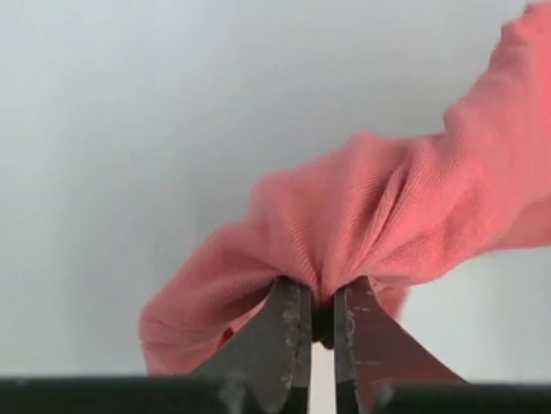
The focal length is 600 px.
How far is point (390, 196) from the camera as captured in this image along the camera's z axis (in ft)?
0.46

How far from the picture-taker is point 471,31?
69.5 centimetres

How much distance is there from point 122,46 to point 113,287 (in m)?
0.25

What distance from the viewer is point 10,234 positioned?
1.830 ft

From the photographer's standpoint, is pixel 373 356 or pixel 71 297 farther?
pixel 71 297

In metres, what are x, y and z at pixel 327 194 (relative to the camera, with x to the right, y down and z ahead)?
(0.012, -0.003, 0.142)

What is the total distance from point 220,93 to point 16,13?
0.720 feet

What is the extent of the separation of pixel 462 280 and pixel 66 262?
379mm

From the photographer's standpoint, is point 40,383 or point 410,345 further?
point 410,345

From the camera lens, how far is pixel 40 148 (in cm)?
58.7

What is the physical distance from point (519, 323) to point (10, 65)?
22.35 inches

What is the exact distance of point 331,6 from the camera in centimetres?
67.9

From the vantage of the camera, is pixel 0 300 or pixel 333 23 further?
pixel 333 23

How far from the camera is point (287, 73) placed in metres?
0.64

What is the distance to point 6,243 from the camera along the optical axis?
0.56 meters

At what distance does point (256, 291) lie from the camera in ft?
0.45

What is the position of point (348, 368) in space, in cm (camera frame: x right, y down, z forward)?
(1.0, 2.2, 8.3)

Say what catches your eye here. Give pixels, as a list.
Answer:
- cloth [513, 157]
